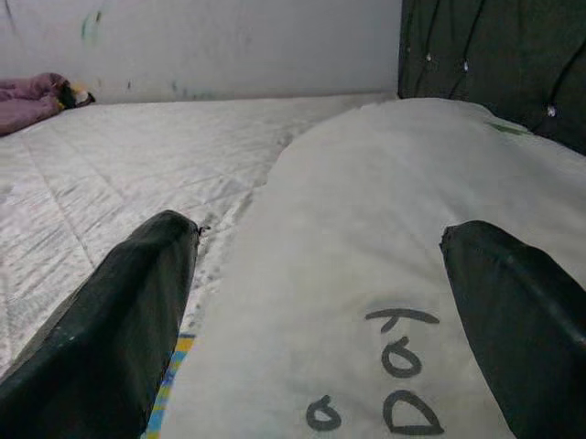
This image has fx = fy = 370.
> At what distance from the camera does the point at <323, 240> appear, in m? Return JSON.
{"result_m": 0.239}
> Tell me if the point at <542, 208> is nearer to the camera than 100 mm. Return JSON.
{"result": false}
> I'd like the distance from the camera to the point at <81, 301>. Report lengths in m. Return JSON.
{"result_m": 0.060}
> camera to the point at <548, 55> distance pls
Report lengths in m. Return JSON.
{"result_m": 0.388}
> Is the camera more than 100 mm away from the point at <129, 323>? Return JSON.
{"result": false}
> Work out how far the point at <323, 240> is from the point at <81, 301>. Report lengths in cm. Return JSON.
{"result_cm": 18.7}
